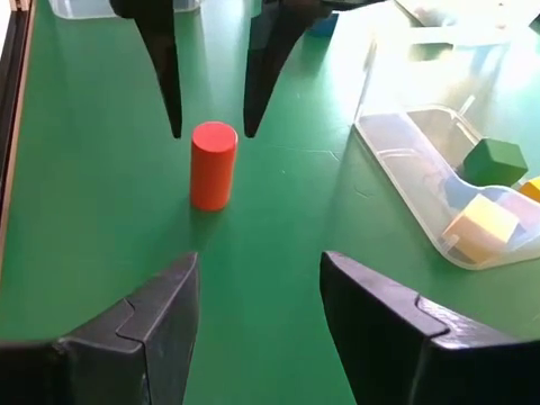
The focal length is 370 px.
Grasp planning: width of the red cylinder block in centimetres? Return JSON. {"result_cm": 2.7}
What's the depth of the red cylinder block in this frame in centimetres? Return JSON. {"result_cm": 23.2}
